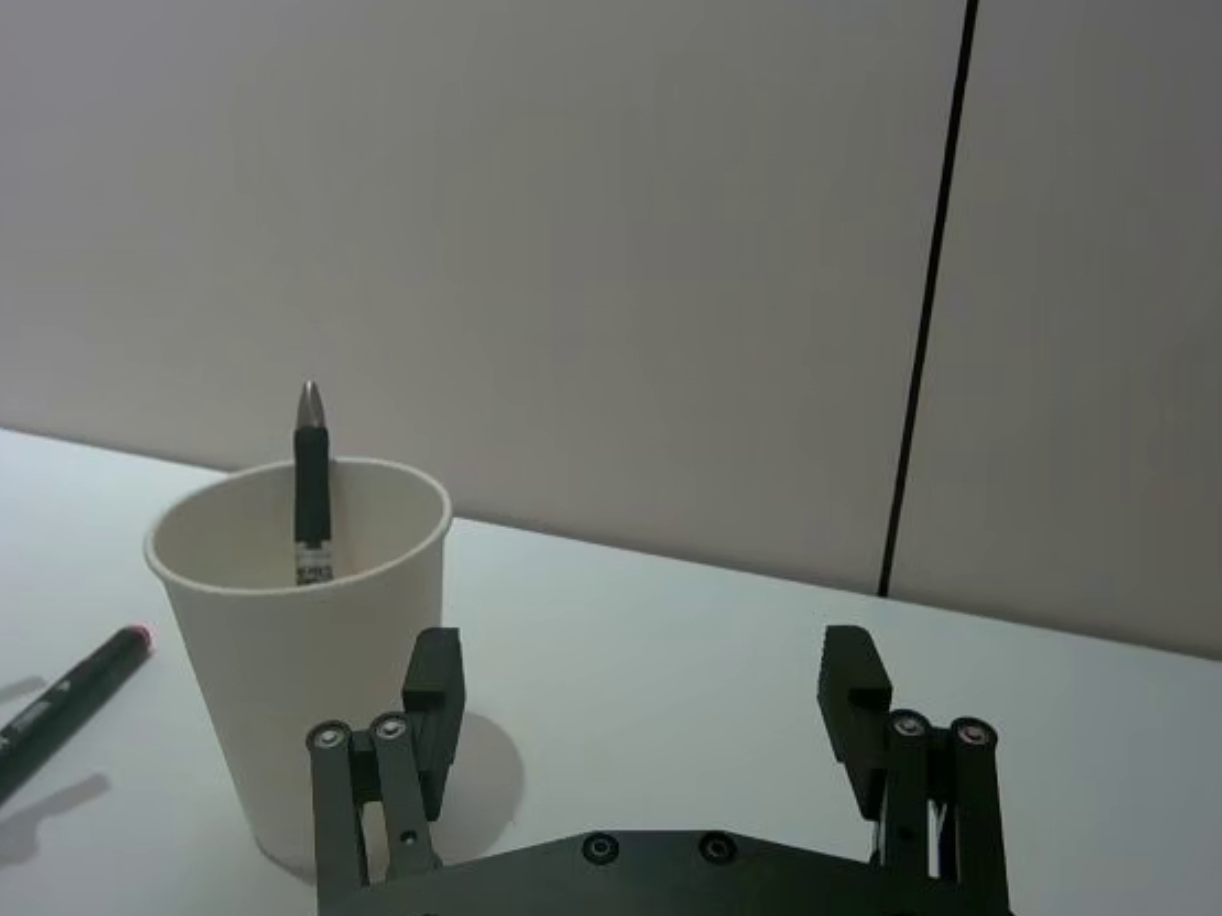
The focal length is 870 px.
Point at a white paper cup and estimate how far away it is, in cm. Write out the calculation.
Position in the image: (291, 657)
Endpoints: (205, 699), (439, 609)
Apparent size = √((439 − 205)² + (699 − 609)²) = 251 px
Actual size ≈ 7.1 cm
Depth = focal length × actual size ÷ apparent size = 870 × 7.1 ÷ 251 = 24.6 cm
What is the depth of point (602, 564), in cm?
46.6
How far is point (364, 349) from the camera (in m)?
0.500
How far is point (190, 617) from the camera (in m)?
0.230
